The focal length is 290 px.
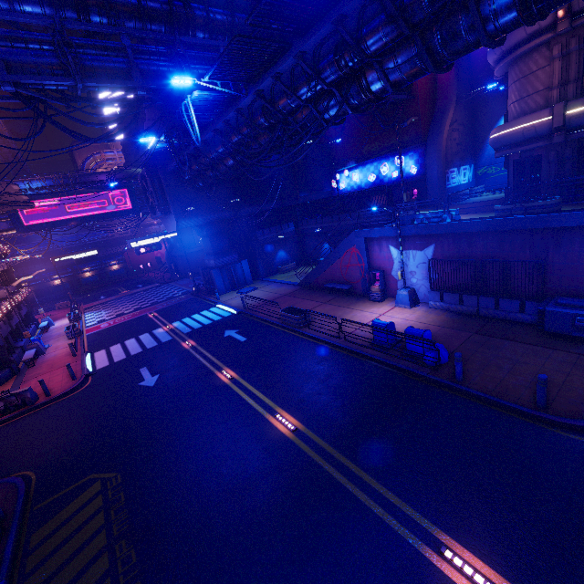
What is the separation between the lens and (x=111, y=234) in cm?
5903

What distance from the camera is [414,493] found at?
718 centimetres

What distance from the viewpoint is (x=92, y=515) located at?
27.9 ft

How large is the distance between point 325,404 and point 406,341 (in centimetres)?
448

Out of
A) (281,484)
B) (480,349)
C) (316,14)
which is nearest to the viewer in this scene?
(281,484)

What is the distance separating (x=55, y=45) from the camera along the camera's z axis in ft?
42.4

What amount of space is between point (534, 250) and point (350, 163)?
84.9ft

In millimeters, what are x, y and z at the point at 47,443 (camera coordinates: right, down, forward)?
(-10273, 6356, 12289)

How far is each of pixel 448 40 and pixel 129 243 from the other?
29436 millimetres

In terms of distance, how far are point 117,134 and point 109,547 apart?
16590 millimetres

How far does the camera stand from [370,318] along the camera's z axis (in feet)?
55.8

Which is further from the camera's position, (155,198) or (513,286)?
(155,198)

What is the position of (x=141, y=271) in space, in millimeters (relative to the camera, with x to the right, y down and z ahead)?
(-32498, -4445, 63219)

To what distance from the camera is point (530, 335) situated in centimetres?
1209

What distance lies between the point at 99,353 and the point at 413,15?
25.1 meters

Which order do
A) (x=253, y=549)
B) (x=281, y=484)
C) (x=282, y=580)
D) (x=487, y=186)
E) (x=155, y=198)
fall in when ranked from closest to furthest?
1. (x=282, y=580)
2. (x=253, y=549)
3. (x=281, y=484)
4. (x=155, y=198)
5. (x=487, y=186)

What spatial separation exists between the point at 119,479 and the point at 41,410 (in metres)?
9.17

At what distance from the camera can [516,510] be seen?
20.9 feet

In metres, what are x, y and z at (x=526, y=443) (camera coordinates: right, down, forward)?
(6.27, 4.05, 7.79)

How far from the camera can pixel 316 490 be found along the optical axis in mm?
7781

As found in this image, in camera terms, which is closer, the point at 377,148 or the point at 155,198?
the point at 155,198

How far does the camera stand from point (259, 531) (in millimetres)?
7078
